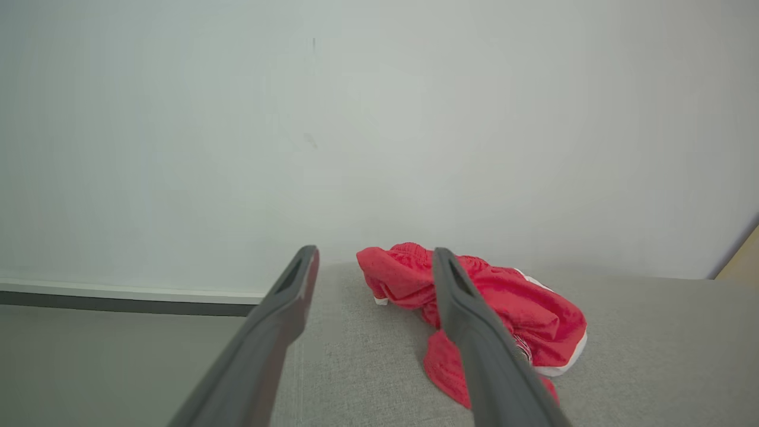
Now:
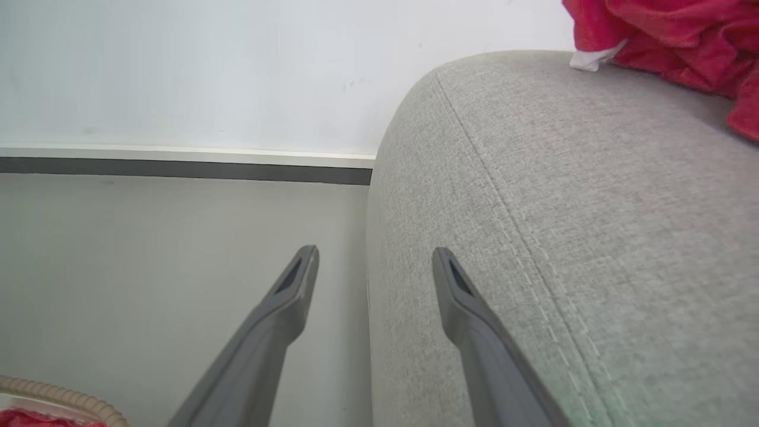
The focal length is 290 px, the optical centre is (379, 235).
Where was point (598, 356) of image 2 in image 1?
out of view
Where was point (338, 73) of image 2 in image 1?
[266, 238]
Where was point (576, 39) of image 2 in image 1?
[371, 290]
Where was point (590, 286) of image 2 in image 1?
out of view
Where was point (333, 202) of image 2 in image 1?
hidden
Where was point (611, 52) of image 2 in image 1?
[389, 299]
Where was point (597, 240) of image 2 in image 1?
out of view
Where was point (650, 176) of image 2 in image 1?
[364, 405]
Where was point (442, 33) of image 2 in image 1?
[344, 215]
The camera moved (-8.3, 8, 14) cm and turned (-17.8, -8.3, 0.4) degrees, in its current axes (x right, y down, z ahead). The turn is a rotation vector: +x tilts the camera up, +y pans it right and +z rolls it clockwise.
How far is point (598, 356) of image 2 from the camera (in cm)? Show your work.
Match in image 1: out of view, so can't triangulate
Estimated depth ≈ 8.0 cm
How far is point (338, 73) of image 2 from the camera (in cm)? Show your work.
Match in image 1: (266, 238)
Lens distortion: small
Without the rotation = (266, 238) rotated by (17.8, 8.3, -0.4) degrees = (308, 148)
Shift in y = 148 - 73 = 75 px
Pixels from centre = 148 - 235 = -87 px
Depth = (focal length · move down - pixels from centre · move ahead) / shift = (290 · 8 - (-87) · 14) / 75 = (2320 - (-1218)) / 75 = 3538 / 75 = 47.2 cm
